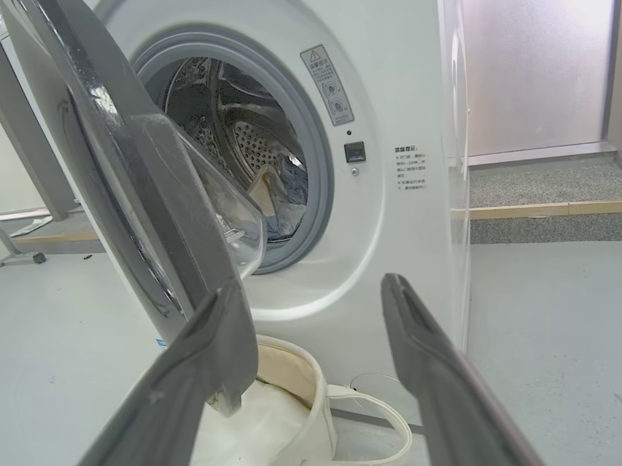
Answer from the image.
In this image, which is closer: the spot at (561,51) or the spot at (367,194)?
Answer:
the spot at (367,194)
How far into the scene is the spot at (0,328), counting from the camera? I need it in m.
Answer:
approximately 1.298 m
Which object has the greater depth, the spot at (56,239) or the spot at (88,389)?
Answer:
the spot at (56,239)
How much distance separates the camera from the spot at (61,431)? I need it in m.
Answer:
approximately 0.766 m
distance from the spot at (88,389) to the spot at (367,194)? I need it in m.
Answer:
approximately 0.898 m
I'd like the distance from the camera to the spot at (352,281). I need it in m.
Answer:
approximately 0.468 m
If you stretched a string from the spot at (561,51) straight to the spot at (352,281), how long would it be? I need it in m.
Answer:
approximately 1.108 m
